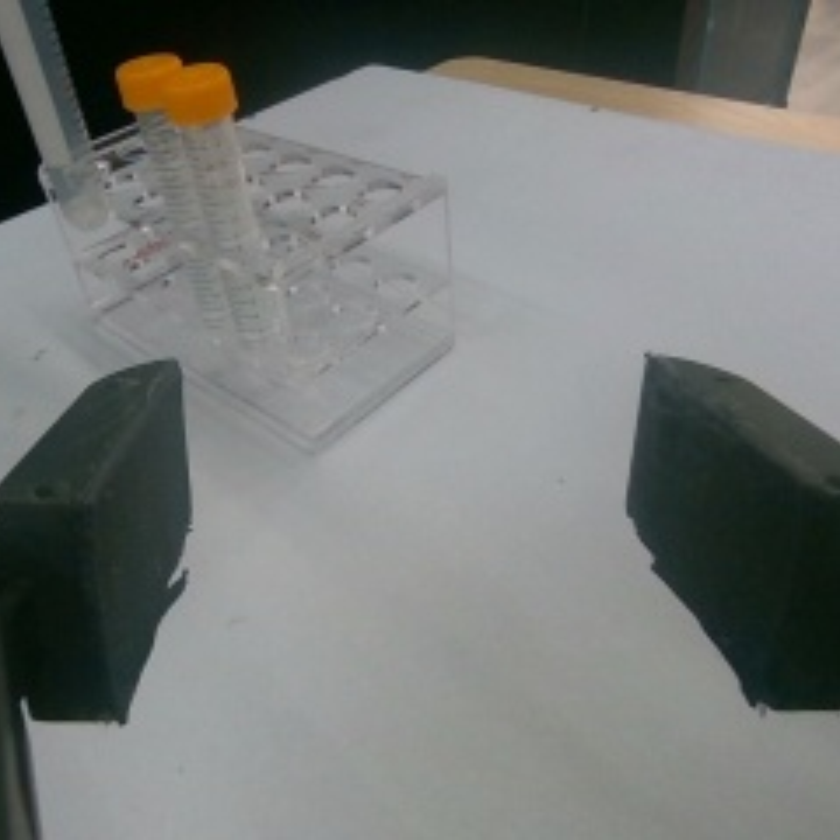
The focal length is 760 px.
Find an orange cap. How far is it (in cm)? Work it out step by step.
Pixel: (201, 89)
Opposite edges: (166, 94), (232, 94)
Size in pixels = 232 - 166 = 66 px
True size: about 1.9 cm
Depth = focal length * true size / size in pixels = 760 * 1.9 / 66 = 21.9 cm
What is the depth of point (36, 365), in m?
0.337
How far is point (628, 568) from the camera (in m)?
0.221
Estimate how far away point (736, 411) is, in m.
0.084
